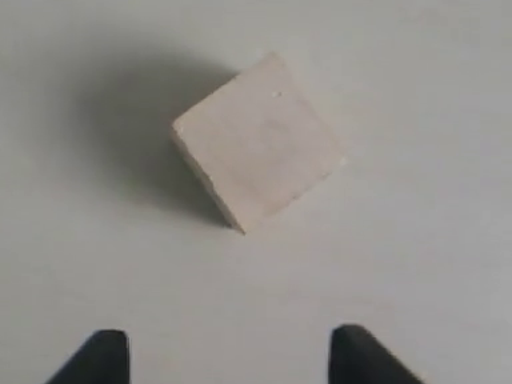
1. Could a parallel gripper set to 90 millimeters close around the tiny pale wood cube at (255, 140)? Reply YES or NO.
YES.
